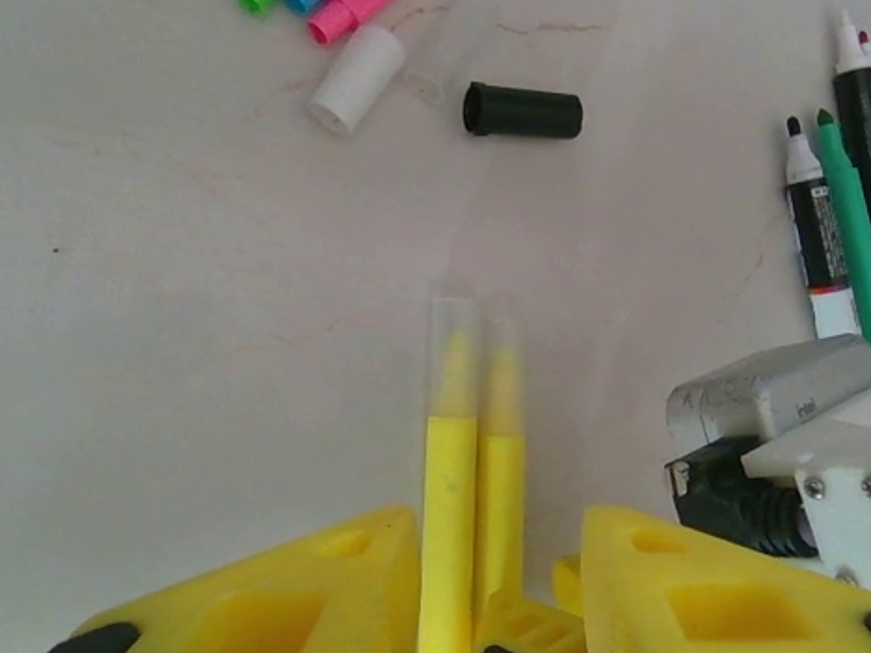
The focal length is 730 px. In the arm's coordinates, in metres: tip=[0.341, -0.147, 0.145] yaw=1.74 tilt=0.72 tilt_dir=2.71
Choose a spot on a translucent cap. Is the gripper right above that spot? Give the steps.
Translucent cap: at (453, 332)
Going straight down, the gripper lands at: (302, 446)
Gap right in the image ≈ 0.045 m
Gap up in the image ≈ 0.033 m
Image right, in the arm's axes = (cos(yaw), sin(yaw)) = (cos(1.74), sin(1.74)) = (-0.168, 0.986)
Image up, in the arm's axes = (-sin(yaw), cos(yaw)) = (-0.986, -0.168)
Move = gap right * image right + gap up * image up = 0.045 * (-0.168, 0.986) + 0.033 * (-0.986, -0.168) = (-0.040, 0.039) m
Target = tip + move = (0.341, -0.147) + (-0.040, 0.039) = (0.301, -0.108) m
Distance to move = sqrt((-0.040)^2 + 0.039^2) = 0.056 m
Lined up (within 0.02 m)? 0.056 >= 0.02, so no
